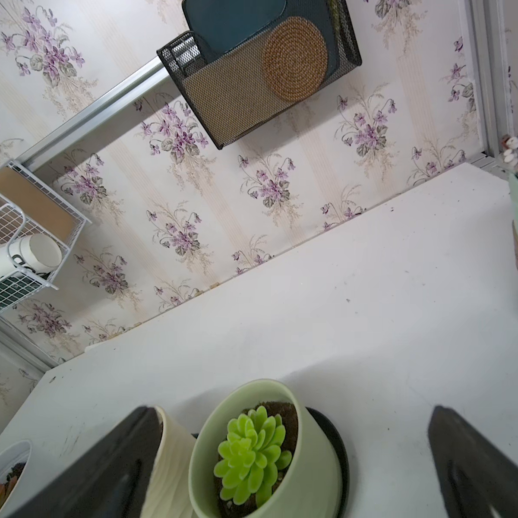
To point straight at the green succulent @ (254, 457), the robot's hand shifts in its camera picture down.
Getting the TCP in line with the green pot @ (306, 497) takes 0.012 m right and 0.145 m down.
The left-right offset of the green succulent @ (254, 457) with respect to the end effector is 0.025 m left.
The gripper's remaining advance to be level with the green succulent @ (254, 457) is 0.068 m.
